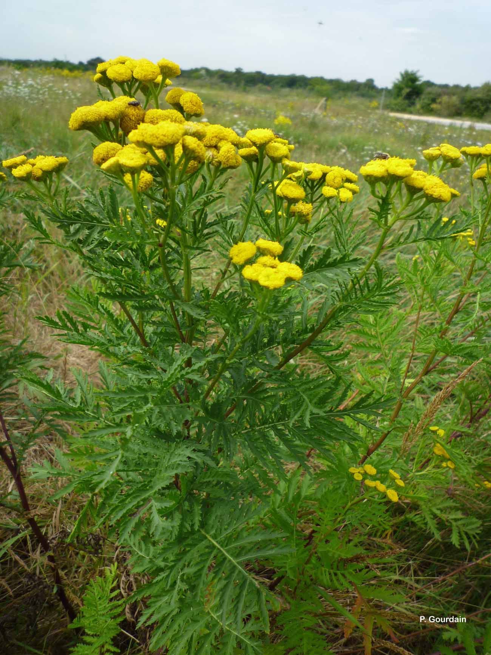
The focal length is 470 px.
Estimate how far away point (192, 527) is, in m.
0.21
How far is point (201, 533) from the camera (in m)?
0.20
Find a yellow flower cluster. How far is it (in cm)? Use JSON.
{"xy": [135, 71], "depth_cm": 20.0}
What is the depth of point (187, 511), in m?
0.21
